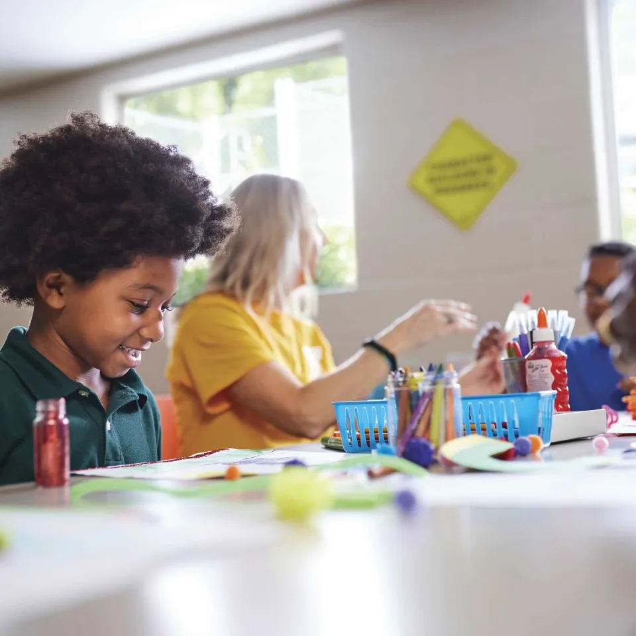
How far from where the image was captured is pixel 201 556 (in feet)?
1.46

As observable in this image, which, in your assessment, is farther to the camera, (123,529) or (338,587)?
(123,529)

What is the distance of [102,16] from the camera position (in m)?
2.99

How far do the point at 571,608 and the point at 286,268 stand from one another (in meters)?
1.50

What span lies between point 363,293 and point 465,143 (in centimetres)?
61

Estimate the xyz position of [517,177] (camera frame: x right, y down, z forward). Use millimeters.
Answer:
(633, -446, 2625)

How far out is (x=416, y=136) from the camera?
280 cm

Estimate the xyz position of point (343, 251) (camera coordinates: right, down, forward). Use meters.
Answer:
(0.09, -0.24, 3.01)

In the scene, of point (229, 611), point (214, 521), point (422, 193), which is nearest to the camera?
point (229, 611)

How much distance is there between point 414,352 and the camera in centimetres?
274

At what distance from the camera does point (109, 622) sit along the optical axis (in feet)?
1.15

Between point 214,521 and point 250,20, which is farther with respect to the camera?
point 250,20

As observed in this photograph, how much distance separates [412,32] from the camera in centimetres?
279

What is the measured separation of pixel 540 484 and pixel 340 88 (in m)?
2.60

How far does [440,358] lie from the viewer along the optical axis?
2.70 metres

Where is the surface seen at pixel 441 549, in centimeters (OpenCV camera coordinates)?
(7, 13, 45)

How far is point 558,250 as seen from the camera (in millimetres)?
2555

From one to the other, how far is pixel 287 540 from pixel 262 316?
4.47 feet

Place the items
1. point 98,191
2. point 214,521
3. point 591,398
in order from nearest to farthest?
1. point 214,521
2. point 98,191
3. point 591,398

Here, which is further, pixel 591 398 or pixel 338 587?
pixel 591 398

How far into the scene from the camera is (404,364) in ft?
8.75

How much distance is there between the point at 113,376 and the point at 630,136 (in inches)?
82.2

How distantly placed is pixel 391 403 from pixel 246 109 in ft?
8.58
